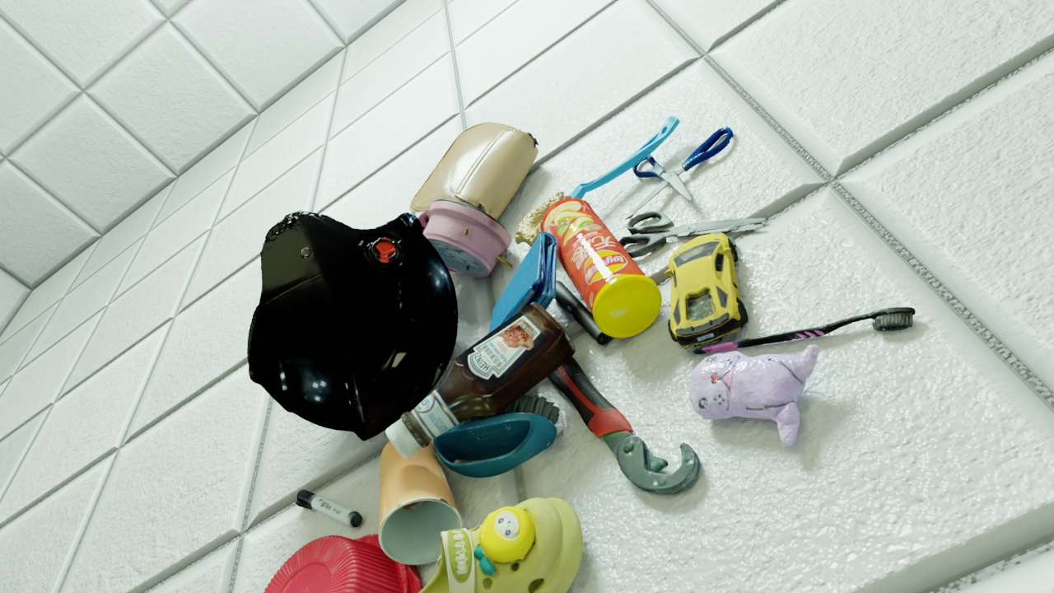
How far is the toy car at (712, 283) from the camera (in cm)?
73.2
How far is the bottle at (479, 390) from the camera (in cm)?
73.5
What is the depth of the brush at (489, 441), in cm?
74.5
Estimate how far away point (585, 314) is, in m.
0.824
